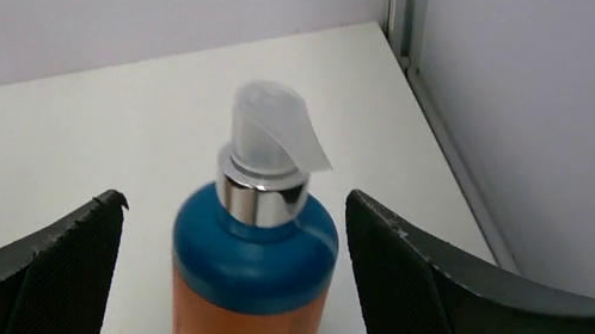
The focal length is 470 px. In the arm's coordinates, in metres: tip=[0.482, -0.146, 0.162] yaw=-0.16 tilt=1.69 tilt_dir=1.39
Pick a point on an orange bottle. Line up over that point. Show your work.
Orange bottle: at (253, 237)
Spot straight below the gripper: (233, 203)
Error right in the picture ≈ 0.006 m
Error up in the picture ≈ -0.010 m
Picture right, in the arm's axes = (cos(yaw), sin(yaw)) = (cos(-0.16), sin(-0.16)) = (0.987, -0.159)
Picture up, in the arm's axes = (-sin(yaw), cos(yaw)) = (0.159, 0.987)
Move = error right × picture right + error up × picture up = 0.006 × (0.987, -0.159) + (-0.010) × (0.159, 0.987) = (0.004, -0.011) m
New position = tip + move = (0.482, -0.146) + (0.004, -0.011) = (0.486, -0.157) m
Length of the move = √(0.004² + (-0.011)²) = 0.012 m
Lined up to begin with (within 0.02 m)? 0.012 < 0.02, so yes
